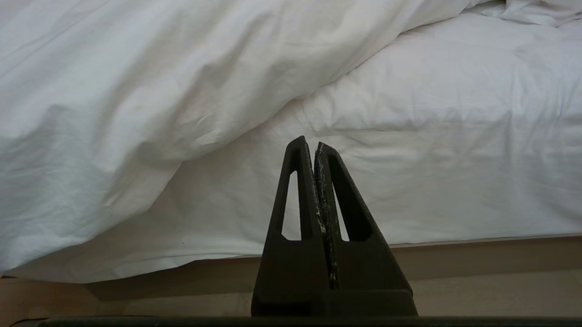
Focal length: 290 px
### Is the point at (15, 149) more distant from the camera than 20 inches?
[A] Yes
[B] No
[B]

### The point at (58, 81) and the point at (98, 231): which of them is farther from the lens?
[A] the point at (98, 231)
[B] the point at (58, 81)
[A]

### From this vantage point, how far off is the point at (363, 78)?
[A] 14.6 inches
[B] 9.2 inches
[A]

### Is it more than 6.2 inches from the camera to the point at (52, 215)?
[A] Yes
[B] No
[A]

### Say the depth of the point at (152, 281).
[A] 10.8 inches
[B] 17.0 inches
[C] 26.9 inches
[C]

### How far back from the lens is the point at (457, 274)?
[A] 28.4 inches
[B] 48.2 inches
[A]

